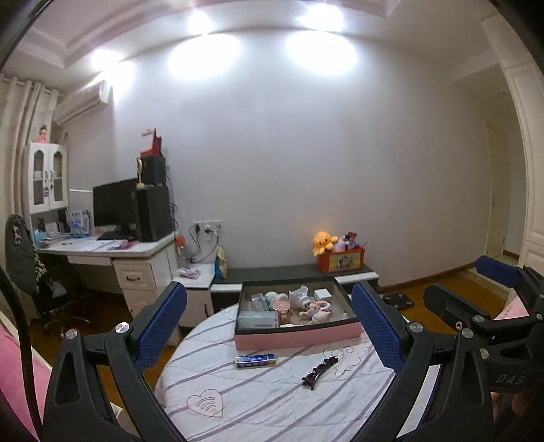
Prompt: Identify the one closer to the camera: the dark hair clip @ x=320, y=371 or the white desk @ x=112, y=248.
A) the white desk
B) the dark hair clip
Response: B)

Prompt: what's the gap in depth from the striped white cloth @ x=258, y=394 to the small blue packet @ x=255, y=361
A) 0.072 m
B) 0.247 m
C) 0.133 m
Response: A)

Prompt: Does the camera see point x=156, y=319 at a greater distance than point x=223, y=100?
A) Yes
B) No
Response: B)

